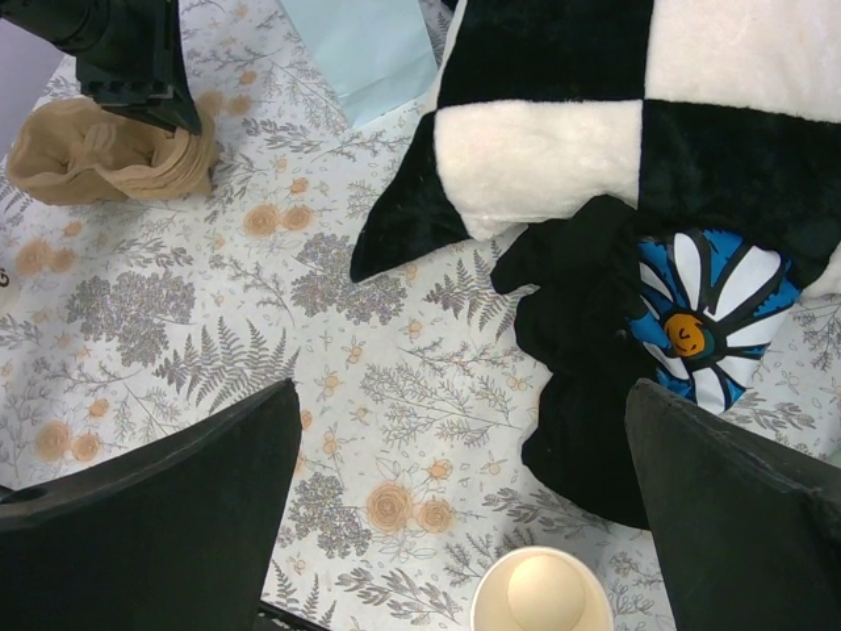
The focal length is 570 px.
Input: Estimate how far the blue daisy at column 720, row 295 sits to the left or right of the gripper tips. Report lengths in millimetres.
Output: 187mm right.
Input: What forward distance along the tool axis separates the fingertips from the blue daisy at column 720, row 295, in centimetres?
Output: About 19.9cm.
